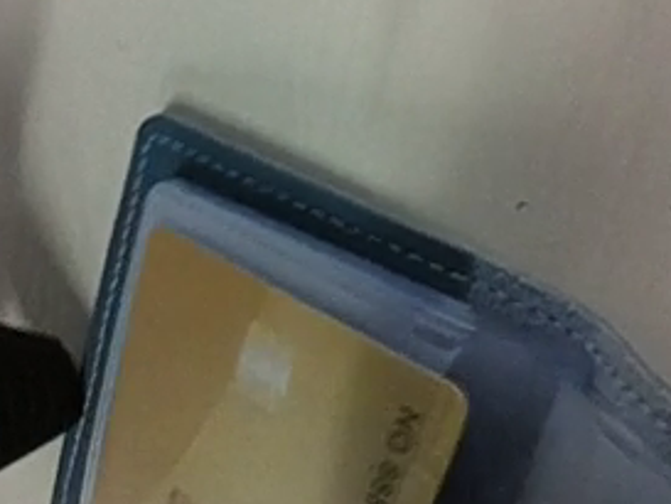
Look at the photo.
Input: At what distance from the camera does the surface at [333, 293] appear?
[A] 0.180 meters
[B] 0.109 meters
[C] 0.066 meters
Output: B
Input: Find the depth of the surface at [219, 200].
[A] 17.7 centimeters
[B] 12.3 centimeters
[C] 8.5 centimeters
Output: B
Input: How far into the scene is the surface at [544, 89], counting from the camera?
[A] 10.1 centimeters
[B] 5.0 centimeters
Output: A
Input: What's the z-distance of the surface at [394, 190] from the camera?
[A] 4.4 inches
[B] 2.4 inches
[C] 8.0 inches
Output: A
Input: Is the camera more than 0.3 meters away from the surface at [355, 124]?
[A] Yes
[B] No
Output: B
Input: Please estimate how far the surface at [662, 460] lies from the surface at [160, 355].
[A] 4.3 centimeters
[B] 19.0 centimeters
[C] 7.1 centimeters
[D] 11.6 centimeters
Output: C
